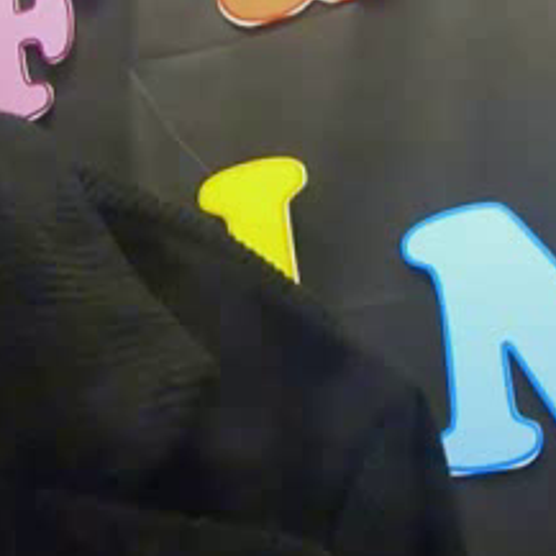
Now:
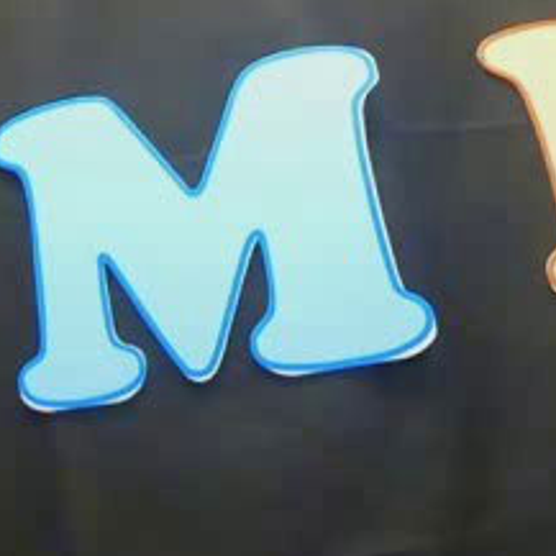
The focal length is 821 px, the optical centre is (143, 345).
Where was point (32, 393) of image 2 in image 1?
[447, 460]
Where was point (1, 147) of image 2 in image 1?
[412, 247]
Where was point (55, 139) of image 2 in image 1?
[459, 241]
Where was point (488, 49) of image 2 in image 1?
out of view
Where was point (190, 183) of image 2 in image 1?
out of view
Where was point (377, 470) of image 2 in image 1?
out of view
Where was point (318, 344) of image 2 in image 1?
out of view
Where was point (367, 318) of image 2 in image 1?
out of view
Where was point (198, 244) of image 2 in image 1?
out of view
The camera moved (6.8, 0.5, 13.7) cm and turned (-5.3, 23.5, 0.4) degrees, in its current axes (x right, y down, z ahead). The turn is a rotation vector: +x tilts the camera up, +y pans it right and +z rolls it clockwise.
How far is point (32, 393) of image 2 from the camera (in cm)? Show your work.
Same point in image 1: (447, 460)
Lens distortion: too large to triangulate
Depth ≈ 70.9 cm
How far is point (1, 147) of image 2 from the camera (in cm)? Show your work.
Same point in image 1: (412, 247)
Lens distortion: too large to triangulate
Depth ≈ 71.2 cm
